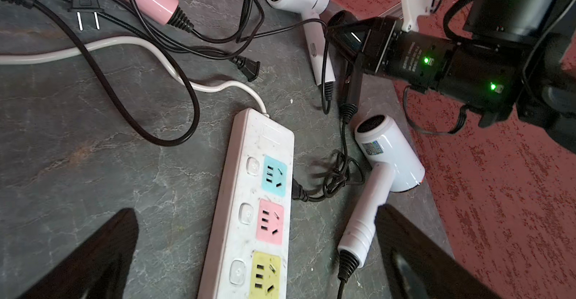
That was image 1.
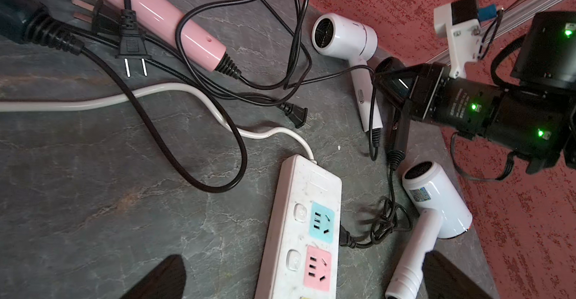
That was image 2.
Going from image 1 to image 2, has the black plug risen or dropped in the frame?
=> dropped
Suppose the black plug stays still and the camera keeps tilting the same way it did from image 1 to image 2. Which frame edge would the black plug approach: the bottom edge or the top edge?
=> the bottom edge
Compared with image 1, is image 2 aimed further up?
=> yes
